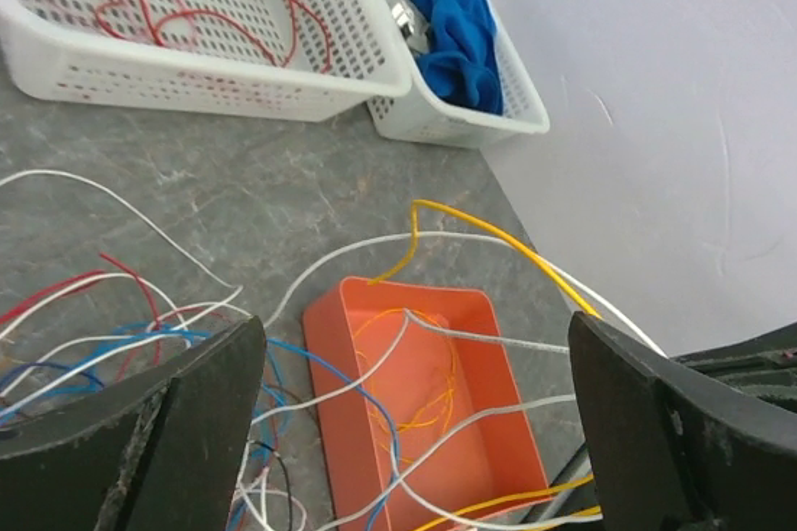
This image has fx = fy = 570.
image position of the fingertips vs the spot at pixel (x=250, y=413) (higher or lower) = higher
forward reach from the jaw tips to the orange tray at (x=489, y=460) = 0.11 m
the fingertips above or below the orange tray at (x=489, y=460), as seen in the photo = above
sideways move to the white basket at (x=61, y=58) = 0.22 m left
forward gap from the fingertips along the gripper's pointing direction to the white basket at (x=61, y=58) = 0.23 m
